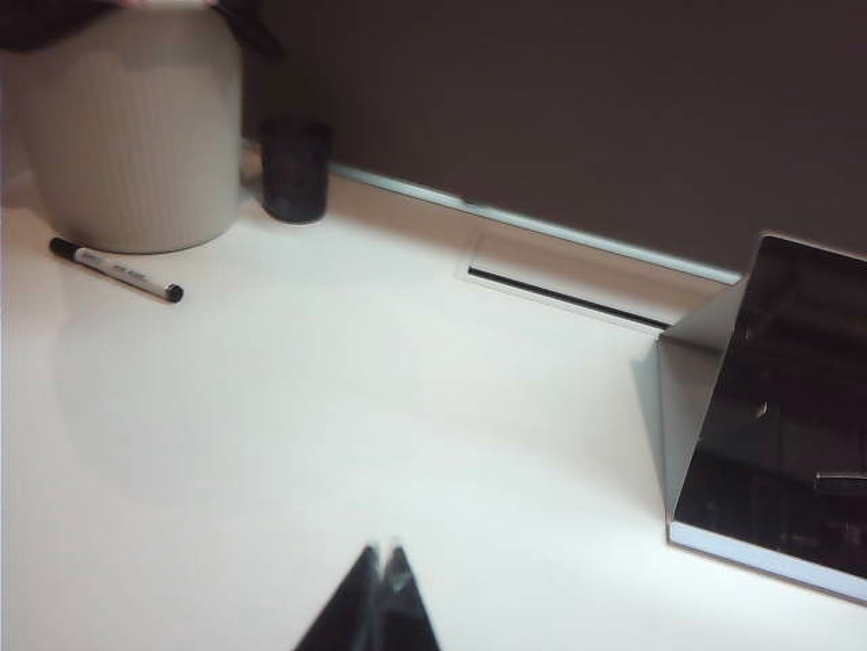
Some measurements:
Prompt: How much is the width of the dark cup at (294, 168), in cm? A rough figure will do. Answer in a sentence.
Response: The dark cup at (294, 168) has a width of 8cm.

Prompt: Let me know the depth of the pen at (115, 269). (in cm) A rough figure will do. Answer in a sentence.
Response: In camera coordinates, the pen at (115, 269) has a depth of 58cm.

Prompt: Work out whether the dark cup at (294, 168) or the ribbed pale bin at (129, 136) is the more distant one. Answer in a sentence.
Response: Measured from the camera, the farther of the dark cup at (294, 168) and the ribbed pale bin at (129, 136) is the dark cup.

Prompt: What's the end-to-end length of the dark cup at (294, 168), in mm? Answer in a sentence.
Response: Judging from the image, the dark cup at (294, 168) is about 121mm long.

